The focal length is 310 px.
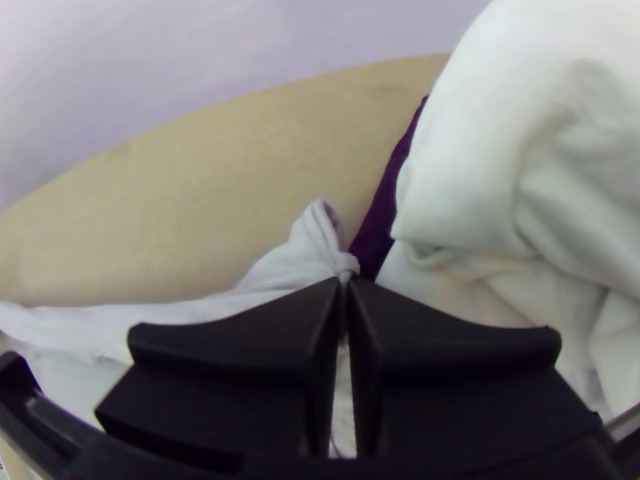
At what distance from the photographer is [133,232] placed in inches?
9.97

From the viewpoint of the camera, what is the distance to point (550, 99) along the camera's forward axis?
0.058 metres

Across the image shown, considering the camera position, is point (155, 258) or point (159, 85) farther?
point (159, 85)

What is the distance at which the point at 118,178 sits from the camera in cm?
27.7

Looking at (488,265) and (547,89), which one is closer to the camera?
(547,89)

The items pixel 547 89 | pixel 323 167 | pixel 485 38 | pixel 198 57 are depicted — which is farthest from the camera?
pixel 198 57

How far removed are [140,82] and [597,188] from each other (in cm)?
48.2

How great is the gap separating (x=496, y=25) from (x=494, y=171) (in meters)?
0.064

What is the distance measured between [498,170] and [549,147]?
0.66 inches

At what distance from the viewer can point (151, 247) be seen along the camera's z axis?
245 mm

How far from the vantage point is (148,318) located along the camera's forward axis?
210 millimetres

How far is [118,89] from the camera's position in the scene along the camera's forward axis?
0.335m

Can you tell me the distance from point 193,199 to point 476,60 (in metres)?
0.238

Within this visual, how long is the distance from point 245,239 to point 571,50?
22.7 cm

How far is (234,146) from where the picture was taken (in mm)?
258

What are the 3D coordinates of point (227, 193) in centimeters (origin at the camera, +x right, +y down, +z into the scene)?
(-7.8, -3.7, 24.5)

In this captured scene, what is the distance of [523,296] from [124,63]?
47.1 centimetres

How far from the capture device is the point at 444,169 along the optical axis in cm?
7.7

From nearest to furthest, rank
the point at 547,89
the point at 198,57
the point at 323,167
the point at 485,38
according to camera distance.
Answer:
the point at 547,89 < the point at 485,38 < the point at 323,167 < the point at 198,57

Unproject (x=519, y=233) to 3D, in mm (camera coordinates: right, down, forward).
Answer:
(56, 0, 74)

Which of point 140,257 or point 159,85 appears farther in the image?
point 159,85

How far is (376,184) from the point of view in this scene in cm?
22.5

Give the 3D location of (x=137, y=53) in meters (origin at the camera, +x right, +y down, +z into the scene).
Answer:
(-0.248, -0.231, 0.291)
